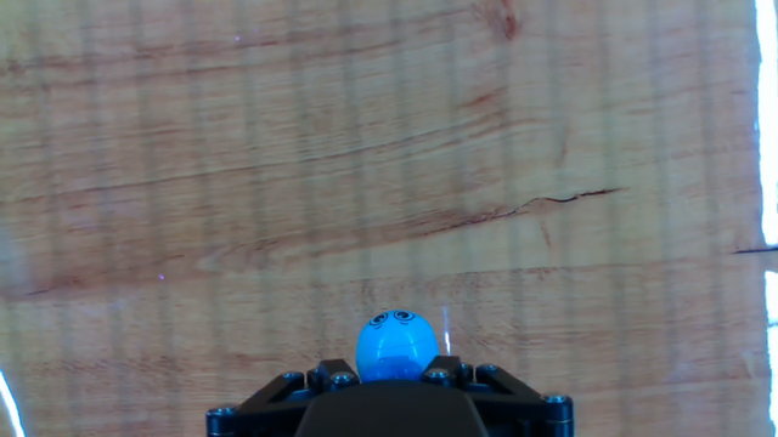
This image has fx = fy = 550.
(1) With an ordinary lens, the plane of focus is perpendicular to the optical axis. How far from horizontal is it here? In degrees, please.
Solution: Around 2 deg.
